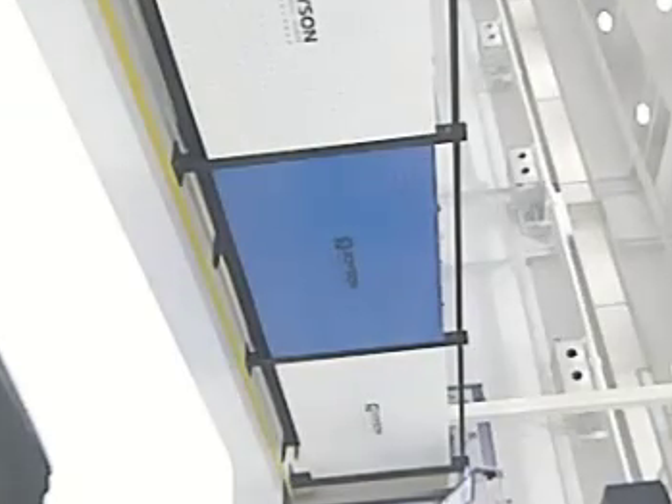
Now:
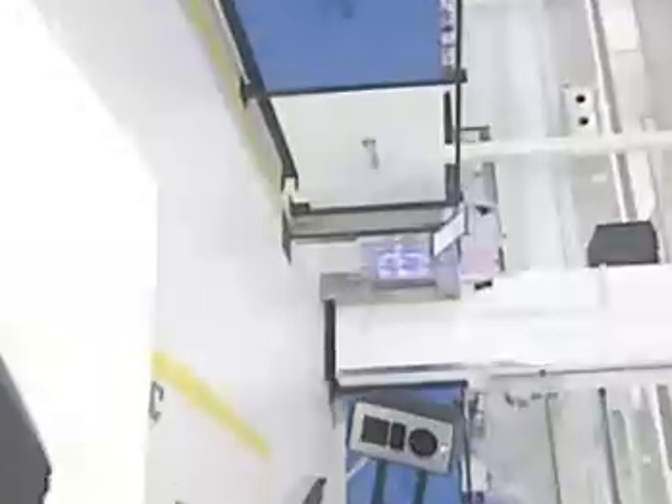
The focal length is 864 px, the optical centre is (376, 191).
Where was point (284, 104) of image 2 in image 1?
[287, 371]
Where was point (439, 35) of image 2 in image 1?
[440, 299]
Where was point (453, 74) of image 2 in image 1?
[454, 336]
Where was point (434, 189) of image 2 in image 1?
[438, 453]
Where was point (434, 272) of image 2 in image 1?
out of view
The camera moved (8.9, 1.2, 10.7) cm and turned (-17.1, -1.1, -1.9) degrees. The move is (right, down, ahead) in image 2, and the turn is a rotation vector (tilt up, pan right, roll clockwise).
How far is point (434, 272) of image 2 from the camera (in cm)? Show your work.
Same point in image 1: out of view, so can't triangulate
Depth by eye: about 439.8 cm
